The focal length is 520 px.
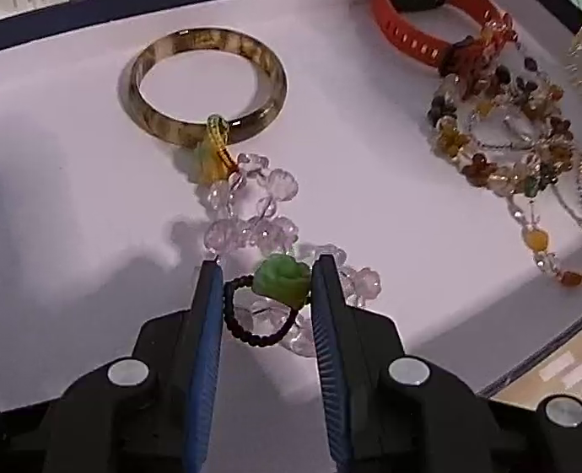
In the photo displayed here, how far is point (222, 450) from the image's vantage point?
0.130 metres

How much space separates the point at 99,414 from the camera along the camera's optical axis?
0.072m

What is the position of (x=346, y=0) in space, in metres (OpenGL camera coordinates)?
(0.028, 0.114, -0.233)

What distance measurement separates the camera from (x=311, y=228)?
169 millimetres

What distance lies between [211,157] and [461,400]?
116 millimetres

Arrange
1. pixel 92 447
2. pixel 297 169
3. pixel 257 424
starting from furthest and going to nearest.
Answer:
pixel 297 169 → pixel 257 424 → pixel 92 447

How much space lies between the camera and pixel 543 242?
0.578 feet

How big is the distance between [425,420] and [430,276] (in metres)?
0.097

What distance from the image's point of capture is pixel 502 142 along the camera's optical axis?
0.198 meters

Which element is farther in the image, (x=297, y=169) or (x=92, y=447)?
(x=297, y=169)

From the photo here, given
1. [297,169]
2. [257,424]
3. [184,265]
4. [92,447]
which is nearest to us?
[92,447]

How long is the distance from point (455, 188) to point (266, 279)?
92mm

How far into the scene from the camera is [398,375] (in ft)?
0.271

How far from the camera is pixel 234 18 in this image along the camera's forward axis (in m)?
0.211

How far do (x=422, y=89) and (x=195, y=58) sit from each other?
3.88 inches

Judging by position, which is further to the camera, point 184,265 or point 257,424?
point 184,265

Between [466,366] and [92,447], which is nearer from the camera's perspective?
[92,447]

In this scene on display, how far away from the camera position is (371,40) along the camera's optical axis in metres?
0.226

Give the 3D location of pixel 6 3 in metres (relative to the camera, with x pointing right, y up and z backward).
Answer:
(-0.151, 0.118, -0.223)

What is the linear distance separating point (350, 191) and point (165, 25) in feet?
0.344

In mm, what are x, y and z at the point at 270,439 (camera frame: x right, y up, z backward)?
(-5, -56, -133)

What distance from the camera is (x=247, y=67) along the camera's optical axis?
20.3 centimetres

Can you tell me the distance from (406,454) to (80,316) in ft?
0.345
